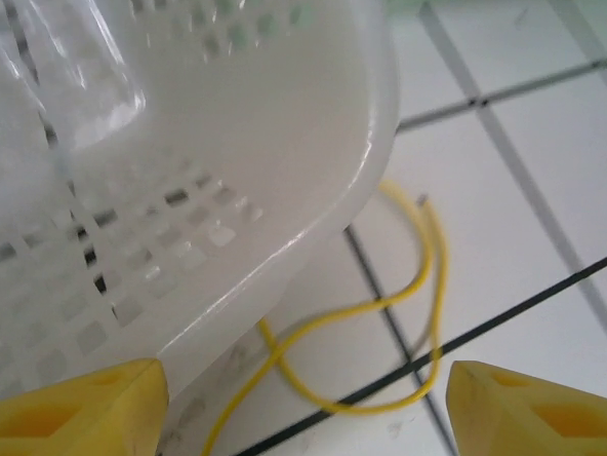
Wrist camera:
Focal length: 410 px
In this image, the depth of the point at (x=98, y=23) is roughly 172 mm.
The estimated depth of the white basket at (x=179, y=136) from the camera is 164 mm.
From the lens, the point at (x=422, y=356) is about 165 mm away.
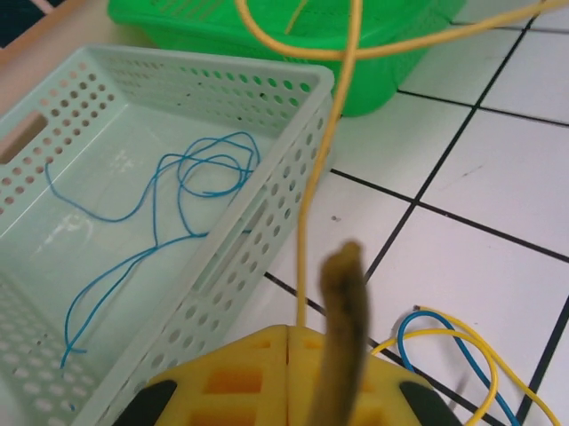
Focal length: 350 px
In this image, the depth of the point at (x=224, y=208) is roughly 299 mm.
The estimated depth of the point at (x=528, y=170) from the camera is 233 mm.
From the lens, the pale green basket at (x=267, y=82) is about 264 mm away.
